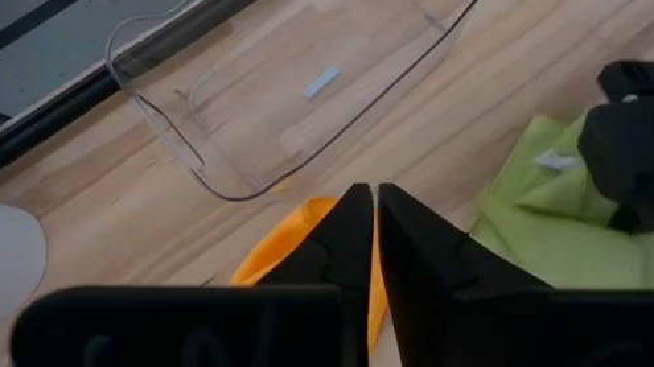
The cloth at 292,229: still ahead of the fingertips after they advance 10cm in the direction they face?
(a) No
(b) Yes
=> (b)
wrist camera vertical offset from the tool axis to the cloth at 292,229
(a) up by 13.0cm
(b) down by 13.0cm
=> (b)
From the jaws, how far left or right is the cloth at 292,229?
(a) right by 4.7cm
(b) left by 4.7cm
=> (b)
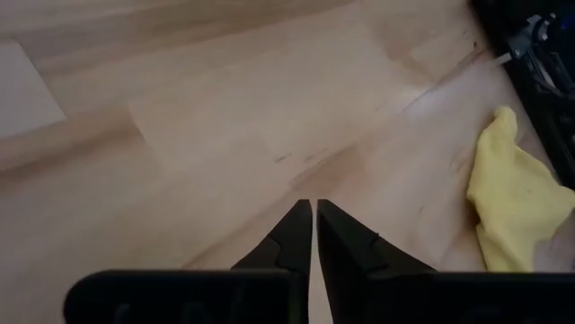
The yellow towel at 524,203: still ahead of the fingertips after they advance 7cm in the direction they face?
(a) No
(b) Yes
=> (b)
From the jaws, how far left or right is the yellow towel at 524,203?
(a) left by 23.5cm
(b) right by 23.5cm
=> (b)
